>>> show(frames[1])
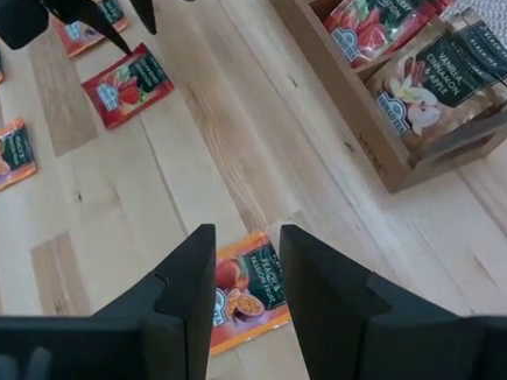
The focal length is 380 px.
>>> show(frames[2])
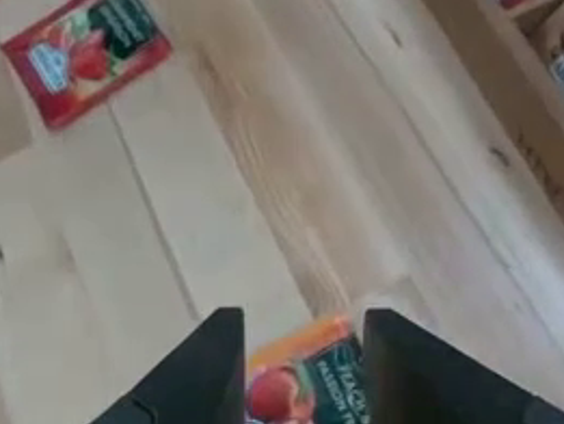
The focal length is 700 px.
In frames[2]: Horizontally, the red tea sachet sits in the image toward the left.
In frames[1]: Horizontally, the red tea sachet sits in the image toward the left.
